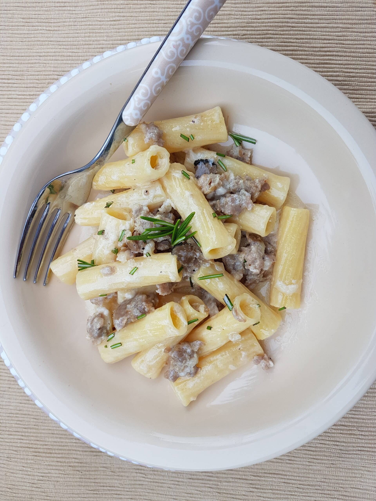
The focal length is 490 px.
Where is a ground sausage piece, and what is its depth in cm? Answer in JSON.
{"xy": [134, 309], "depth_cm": 25.6}
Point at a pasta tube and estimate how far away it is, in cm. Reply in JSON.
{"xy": [243, 171], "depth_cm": 25.7}
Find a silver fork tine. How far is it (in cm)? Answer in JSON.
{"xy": [27, 231], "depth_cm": 25.6}
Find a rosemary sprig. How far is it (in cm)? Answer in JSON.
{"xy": [167, 230], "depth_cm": 24.7}
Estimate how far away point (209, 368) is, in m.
0.26
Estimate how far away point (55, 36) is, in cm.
29.7
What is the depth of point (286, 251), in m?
0.26
